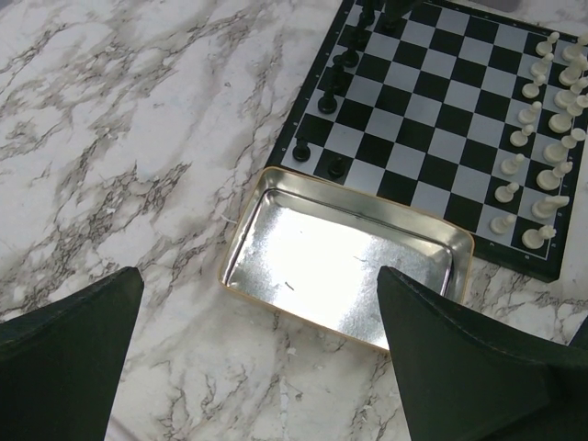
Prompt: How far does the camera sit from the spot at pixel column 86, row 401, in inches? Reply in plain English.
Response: The spot at pixel column 86, row 401 sits 4.0 inches from the camera.

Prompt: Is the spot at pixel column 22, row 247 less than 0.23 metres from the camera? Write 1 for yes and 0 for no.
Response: 0

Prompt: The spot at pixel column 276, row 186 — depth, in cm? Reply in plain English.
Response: From where the picture was taken, the spot at pixel column 276, row 186 is about 38.6 centimetres away.

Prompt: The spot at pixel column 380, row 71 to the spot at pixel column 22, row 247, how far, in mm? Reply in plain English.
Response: The straight-line distance between the spot at pixel column 380, row 71 and the spot at pixel column 22, row 247 is 406 millimetres.

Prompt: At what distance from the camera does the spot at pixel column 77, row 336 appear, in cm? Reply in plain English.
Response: The range from the camera to the spot at pixel column 77, row 336 is 9.7 centimetres.

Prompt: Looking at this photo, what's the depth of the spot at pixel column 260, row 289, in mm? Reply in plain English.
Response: Relative to the camera, the spot at pixel column 260, row 289 sits at a depth of 361 millimetres.

